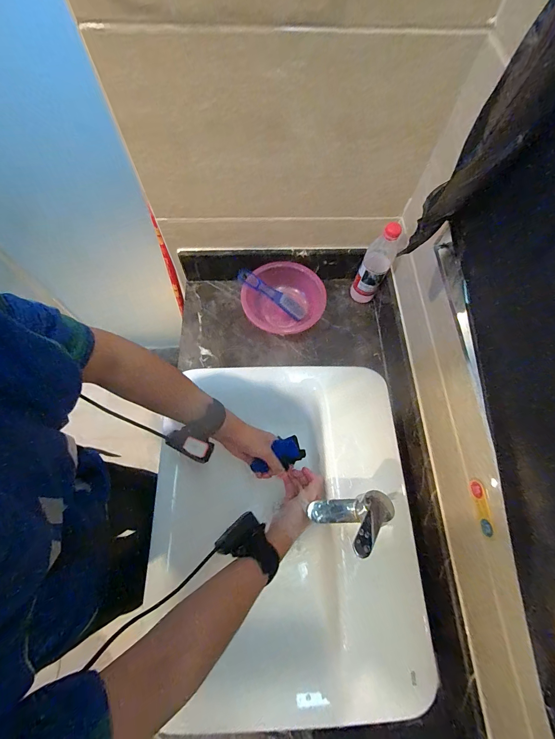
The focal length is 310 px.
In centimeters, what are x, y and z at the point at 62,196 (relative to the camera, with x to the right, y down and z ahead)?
(-52.3, -42.2, 76.0)

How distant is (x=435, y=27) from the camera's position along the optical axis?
409mm

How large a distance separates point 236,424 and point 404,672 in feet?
1.439

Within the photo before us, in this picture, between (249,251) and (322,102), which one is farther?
(249,251)

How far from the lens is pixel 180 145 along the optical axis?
1.787 feet

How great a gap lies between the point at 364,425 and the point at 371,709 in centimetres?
40.3

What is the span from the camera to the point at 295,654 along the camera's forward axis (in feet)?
1.634

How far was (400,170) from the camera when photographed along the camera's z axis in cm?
58.6

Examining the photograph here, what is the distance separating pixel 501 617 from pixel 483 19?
82.7 cm

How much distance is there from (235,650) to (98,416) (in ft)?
3.745

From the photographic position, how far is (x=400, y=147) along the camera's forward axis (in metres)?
0.551

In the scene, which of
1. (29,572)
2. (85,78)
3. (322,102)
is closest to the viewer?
(29,572)

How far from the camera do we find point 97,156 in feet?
2.301

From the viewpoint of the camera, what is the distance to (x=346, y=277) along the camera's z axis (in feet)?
2.691

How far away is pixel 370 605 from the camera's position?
52.1 centimetres

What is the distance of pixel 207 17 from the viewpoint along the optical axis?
0.401m

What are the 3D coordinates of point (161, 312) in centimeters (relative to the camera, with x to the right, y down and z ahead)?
(-40.4, -19.8, 108.5)

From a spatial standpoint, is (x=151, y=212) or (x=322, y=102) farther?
(x=151, y=212)

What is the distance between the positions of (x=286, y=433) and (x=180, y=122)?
56.5 cm

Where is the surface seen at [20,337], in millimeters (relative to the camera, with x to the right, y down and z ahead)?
(-226, -29, 275)

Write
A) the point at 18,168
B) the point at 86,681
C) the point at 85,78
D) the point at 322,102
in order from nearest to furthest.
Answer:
the point at 86,681, the point at 322,102, the point at 85,78, the point at 18,168

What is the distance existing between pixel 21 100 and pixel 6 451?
65.4 centimetres
